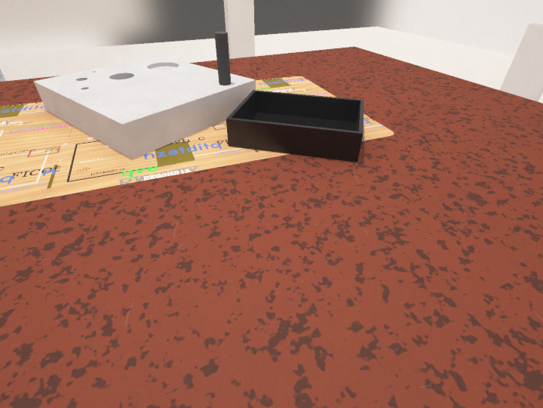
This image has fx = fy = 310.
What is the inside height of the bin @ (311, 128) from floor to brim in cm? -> 2.7
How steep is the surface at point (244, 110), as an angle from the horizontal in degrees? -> 89
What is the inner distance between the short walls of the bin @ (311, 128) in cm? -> 12.9
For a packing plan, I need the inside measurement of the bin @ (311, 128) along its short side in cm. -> 8.9
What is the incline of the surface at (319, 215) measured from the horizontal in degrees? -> 0
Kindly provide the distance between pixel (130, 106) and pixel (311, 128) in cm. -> 19.1
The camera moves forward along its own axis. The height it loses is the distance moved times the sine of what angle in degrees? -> 37
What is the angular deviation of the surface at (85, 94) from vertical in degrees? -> 89
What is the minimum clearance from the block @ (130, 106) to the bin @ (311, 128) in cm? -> 1.2
